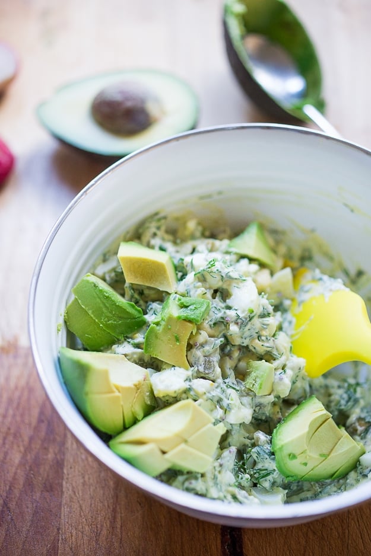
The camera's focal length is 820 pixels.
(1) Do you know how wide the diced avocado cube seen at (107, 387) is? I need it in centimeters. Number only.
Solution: 3.3
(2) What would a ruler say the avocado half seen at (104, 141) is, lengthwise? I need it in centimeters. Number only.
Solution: 9.8
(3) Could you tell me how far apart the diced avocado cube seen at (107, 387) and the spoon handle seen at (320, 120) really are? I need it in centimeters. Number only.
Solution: 22.8
